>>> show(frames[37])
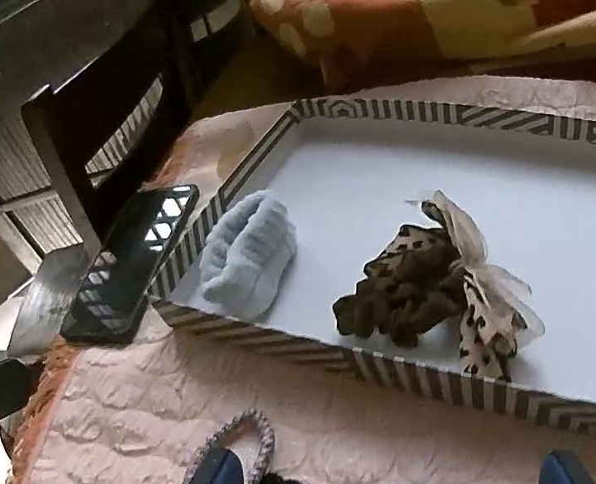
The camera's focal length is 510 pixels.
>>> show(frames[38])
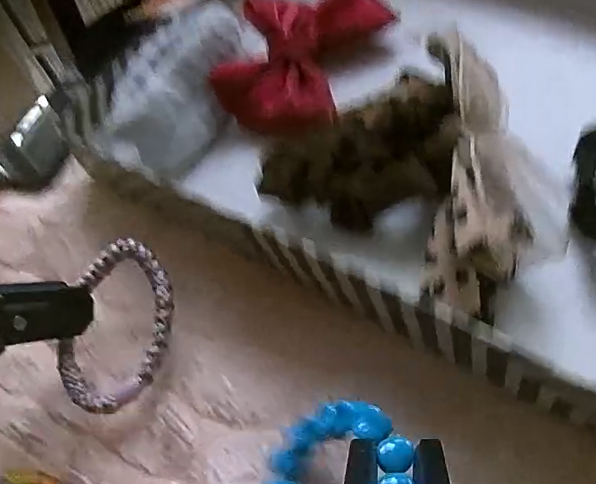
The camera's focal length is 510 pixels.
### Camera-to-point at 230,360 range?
0.178 m from the camera.

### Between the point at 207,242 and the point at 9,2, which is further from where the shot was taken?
The point at 9,2 is the farther one.

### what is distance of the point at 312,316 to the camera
I'd say 0.178 m.

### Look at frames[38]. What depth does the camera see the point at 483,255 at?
0.142 m, roughly.

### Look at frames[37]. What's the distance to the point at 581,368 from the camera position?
0.231 m, roughly.

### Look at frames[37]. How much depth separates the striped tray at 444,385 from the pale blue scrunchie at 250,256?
My estimate is 0.085 m.

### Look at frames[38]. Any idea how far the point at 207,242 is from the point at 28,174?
I get 0.155 m.

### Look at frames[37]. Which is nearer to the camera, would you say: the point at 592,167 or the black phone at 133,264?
The point at 592,167 is nearer.

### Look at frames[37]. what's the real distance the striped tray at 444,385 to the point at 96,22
It's about 0.834 m.

